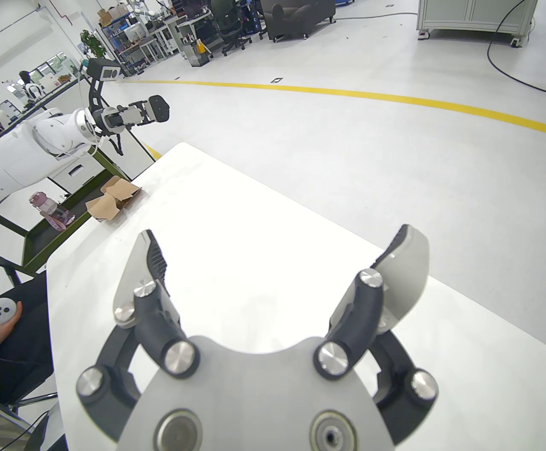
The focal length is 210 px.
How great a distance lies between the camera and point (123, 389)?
6.0cm

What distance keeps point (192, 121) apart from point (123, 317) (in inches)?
101.13

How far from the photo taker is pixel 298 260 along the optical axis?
348mm

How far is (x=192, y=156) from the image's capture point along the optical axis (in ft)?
2.09

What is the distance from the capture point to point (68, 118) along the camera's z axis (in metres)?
0.41

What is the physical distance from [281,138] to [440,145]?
42.06 inches

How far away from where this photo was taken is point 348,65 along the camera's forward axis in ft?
6.88

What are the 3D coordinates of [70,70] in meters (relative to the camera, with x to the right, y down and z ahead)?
(-4.284, -3.100, 3.986)

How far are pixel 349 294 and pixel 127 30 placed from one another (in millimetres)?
4741

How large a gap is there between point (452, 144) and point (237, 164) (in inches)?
55.80

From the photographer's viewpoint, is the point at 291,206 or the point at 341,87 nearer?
the point at 291,206

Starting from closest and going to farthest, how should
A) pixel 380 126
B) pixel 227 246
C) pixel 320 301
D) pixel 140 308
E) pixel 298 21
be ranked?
pixel 140 308
pixel 320 301
pixel 227 246
pixel 380 126
pixel 298 21

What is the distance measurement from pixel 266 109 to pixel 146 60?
2919 millimetres

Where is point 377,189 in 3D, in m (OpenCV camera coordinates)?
(0.605, -0.133, 1.106)

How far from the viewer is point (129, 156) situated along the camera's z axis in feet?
4.77

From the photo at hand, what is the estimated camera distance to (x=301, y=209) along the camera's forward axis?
405 mm

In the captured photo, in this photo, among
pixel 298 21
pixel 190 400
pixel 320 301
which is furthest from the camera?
pixel 298 21

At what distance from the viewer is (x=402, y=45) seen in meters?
2.08

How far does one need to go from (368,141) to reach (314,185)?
20.08 inches

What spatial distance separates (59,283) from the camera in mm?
495

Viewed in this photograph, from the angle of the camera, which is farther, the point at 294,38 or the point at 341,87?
the point at 294,38

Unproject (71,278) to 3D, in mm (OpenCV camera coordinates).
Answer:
(-509, 168, 492)

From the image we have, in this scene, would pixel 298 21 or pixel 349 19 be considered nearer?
pixel 298 21
